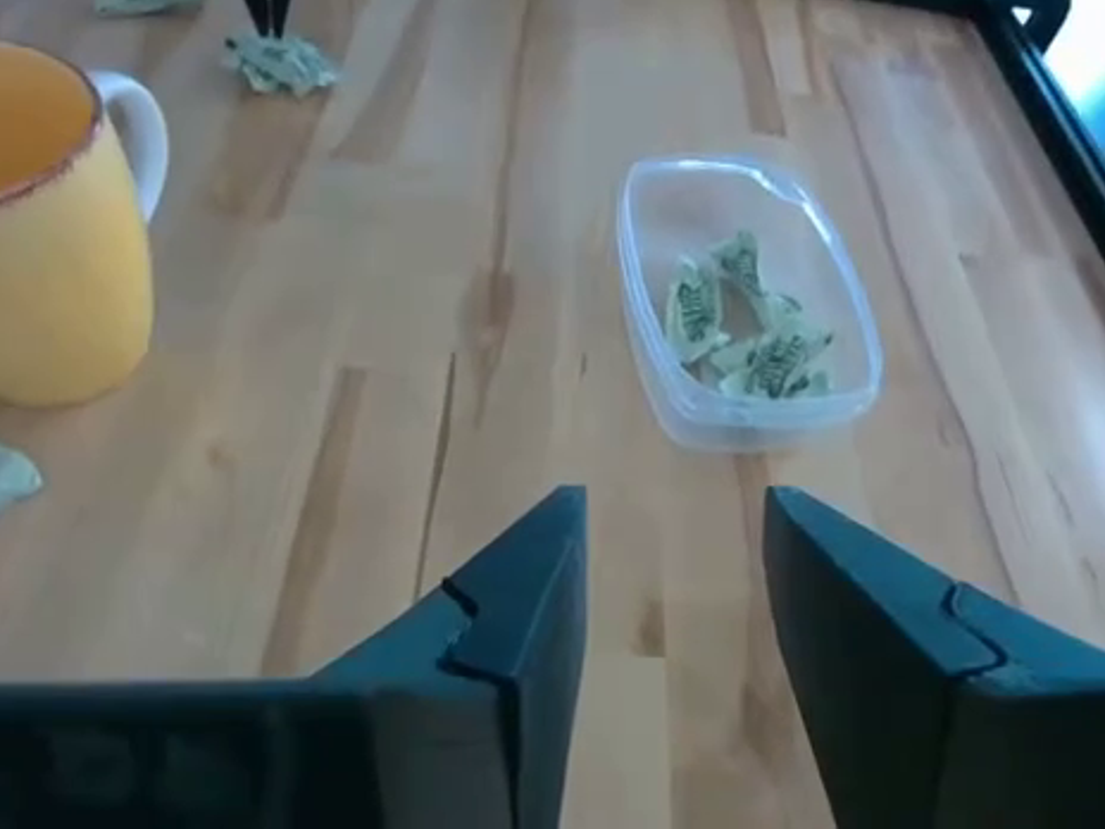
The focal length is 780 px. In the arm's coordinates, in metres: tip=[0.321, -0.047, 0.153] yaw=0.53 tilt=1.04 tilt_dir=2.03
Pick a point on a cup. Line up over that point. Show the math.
Cup: at (8, 201)
Where the gripper would land: (582, 792)
Gap right in the image ~ -0.170 m
Gap up in the image ~ 0.115 m
Image right, in the arm's axes = (cos(yaw), sin(yaw)) = (cos(0.53), sin(0.53)) = (0.863, 0.506)
Image up, in the arm's axes = (-sin(yaw), cos(yaw)) = (-0.506, 0.863)
Move = gap right * image right + gap up * image up = -0.170 * (0.863, 0.506) + 0.115 * (-0.506, 0.863) = (-0.205, 0.013) m
Target = tip + move = (0.321, -0.047) + (-0.205, 0.013) = (0.116, -0.034) m
Length of the move = sqrt((-0.205)**2 + 0.013**2) = 0.205 m
Lined up already (within 0.02 m)? 0.205 >= 0.02, so no
